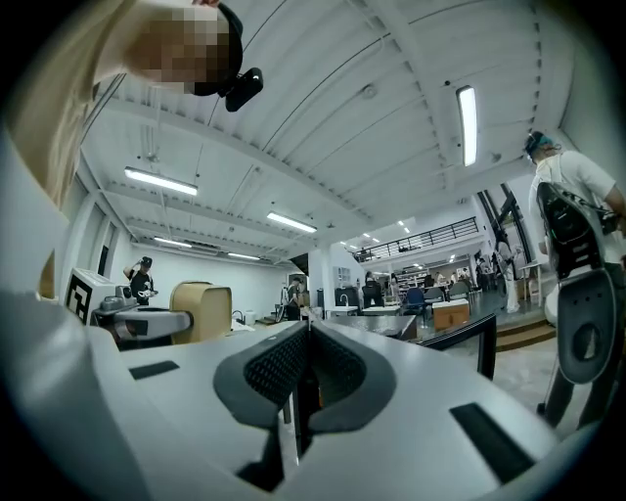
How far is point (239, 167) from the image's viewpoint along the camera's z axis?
1889mm

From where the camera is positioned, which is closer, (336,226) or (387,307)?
(387,307)

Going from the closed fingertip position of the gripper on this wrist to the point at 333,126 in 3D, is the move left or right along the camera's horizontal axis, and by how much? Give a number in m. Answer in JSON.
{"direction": "right", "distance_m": 0.249}

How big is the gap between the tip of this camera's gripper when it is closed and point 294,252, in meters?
5.13

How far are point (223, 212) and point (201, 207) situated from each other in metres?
0.48

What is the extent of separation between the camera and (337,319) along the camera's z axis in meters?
0.64

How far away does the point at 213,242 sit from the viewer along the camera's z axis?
4.18 meters

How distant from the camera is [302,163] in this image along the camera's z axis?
6.337 ft

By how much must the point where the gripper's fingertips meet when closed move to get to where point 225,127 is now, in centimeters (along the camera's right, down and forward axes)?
(-98.0, -140.6, 116.0)

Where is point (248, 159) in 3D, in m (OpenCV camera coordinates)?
(-0.772, -1.057, 1.580)

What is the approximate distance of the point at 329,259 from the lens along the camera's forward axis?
164.81 inches

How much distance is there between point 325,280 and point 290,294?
103.6cm

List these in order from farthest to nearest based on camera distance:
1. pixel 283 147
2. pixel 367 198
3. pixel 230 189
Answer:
1. pixel 367 198
2. pixel 230 189
3. pixel 283 147

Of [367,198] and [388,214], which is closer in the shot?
[367,198]

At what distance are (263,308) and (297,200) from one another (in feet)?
15.67

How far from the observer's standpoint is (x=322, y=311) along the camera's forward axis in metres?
3.92

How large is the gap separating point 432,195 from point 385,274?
12.884 feet

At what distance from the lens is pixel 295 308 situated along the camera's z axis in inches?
147.03

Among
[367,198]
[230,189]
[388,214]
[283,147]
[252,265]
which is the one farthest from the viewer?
[252,265]

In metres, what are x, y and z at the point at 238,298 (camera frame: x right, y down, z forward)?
(-2.815, 2.029, 5.114)

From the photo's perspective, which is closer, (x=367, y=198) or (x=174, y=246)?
(x=367, y=198)

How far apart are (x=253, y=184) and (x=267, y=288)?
15.033 feet

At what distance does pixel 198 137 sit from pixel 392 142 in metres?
2.36

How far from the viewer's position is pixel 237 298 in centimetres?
509.6

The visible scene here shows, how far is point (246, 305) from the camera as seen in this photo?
5247 mm

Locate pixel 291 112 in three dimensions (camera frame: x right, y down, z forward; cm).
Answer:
(-20.6, -139.7, 121.4)

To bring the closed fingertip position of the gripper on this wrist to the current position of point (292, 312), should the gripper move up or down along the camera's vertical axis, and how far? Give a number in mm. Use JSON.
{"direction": "down", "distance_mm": 1727}
